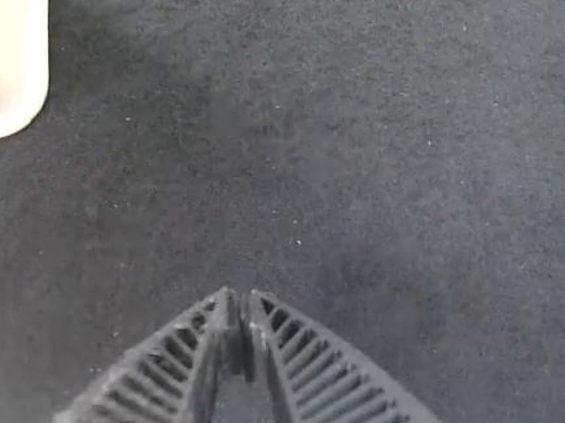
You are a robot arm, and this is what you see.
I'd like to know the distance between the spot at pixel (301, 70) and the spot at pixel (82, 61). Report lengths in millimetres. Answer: About 71 mm apart.
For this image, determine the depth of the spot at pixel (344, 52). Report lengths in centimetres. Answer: It's 19.1 cm away.
